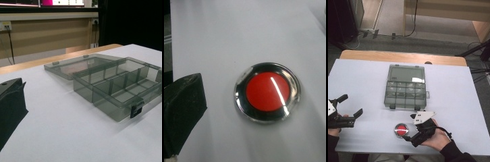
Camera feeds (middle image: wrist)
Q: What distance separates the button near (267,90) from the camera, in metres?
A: Maybe 0.14 metres.
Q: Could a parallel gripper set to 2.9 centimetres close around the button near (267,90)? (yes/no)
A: no
